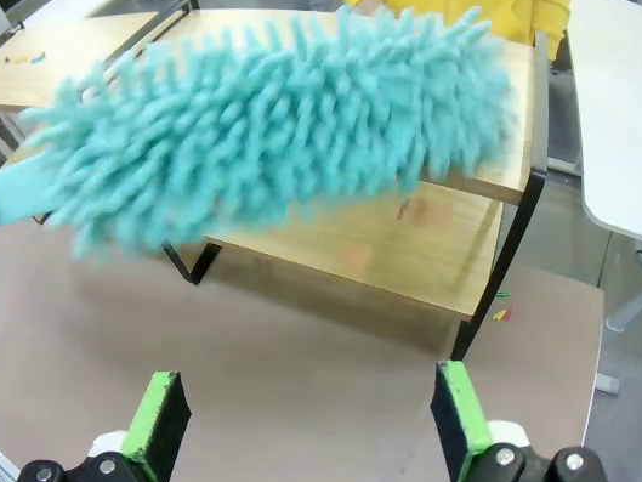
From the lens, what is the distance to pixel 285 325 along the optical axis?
0.602 metres

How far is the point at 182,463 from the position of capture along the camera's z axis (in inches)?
19.69

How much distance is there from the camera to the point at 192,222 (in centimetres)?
21.4

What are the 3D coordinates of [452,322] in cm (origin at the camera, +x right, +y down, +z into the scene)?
(18.0, 11.0, 57.7)

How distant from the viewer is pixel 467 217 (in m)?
0.475

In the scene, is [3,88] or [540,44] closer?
[540,44]

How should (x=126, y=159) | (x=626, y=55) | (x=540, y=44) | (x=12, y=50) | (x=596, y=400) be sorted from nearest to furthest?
(x=126, y=159), (x=540, y=44), (x=12, y=50), (x=626, y=55), (x=596, y=400)

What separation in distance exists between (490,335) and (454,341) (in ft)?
0.173

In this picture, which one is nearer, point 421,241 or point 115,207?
point 115,207

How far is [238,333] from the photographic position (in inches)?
23.73

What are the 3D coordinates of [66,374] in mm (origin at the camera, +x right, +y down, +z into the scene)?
(-397, 208, 584)

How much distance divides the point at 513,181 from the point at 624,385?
130.9 centimetres

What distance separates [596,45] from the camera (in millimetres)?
959

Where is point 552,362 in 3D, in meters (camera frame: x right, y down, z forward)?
(0.316, 0.161, 0.523)

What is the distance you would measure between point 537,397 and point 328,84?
0.486 meters

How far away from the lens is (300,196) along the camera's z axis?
0.229m

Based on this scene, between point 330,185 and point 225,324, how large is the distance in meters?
0.434

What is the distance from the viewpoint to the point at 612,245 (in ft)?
4.506

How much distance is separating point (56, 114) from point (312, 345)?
1.514 ft

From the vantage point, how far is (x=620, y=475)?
96.9cm

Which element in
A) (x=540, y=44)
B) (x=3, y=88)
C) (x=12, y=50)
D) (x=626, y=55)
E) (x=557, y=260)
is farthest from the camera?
(x=557, y=260)

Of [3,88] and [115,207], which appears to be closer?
[115,207]

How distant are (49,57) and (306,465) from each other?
0.635m
